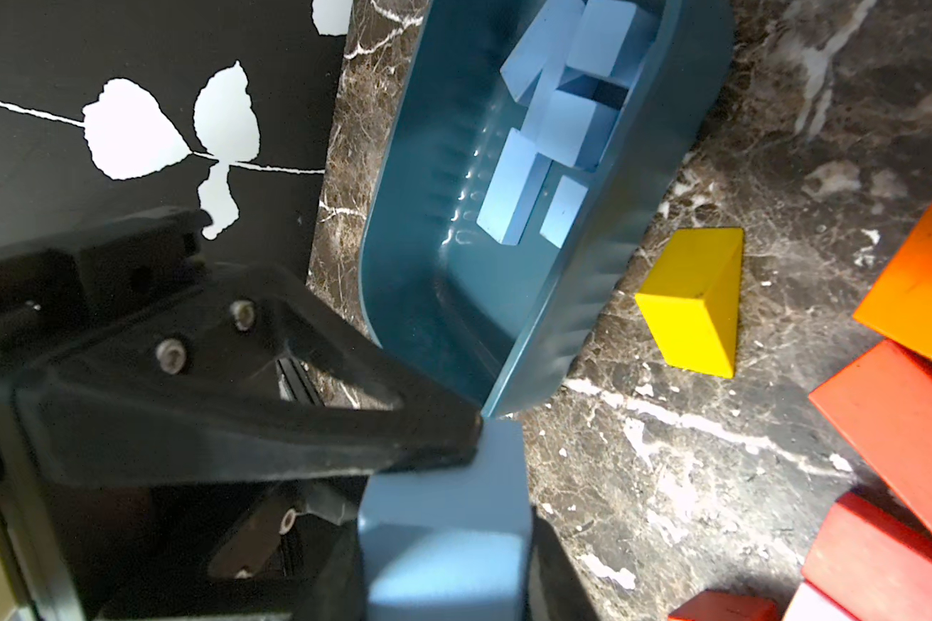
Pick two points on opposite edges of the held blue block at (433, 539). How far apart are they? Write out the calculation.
Actual size ≈ 2.9 cm
Edges: (358, 535), (530, 545)
Apparent size = √((530 - 358)² + (545 - 535)²) = 172 px
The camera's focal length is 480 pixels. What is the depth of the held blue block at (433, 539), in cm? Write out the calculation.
Depth = focal length · actual size / apparent size = 480 · 2.9 / 172 = 8.1 cm
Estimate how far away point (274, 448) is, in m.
0.087
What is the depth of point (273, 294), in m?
0.126
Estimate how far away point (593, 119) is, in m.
0.221
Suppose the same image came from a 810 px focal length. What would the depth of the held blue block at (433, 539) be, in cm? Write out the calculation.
Depth = focal length · actual size / apparent size = 810 · 2.9 / 172 = 13.7 cm
